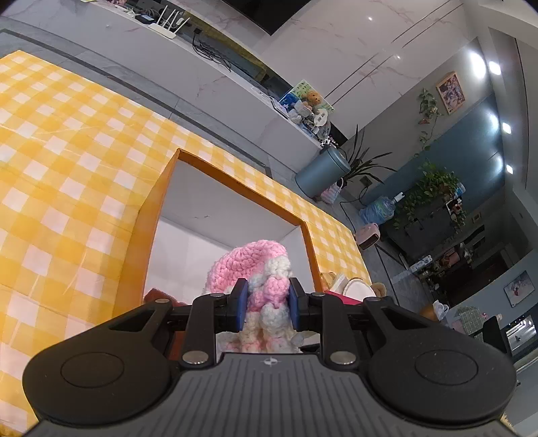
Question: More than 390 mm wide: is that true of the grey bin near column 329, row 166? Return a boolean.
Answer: false

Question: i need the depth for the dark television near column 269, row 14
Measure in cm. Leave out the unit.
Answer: 115.9

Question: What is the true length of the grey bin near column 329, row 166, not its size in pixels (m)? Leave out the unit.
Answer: 0.410

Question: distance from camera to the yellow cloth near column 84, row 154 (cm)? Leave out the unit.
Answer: 27.6

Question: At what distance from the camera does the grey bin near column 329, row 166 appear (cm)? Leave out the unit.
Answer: 178.4

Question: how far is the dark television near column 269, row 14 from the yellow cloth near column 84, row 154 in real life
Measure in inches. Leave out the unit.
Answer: 60.1

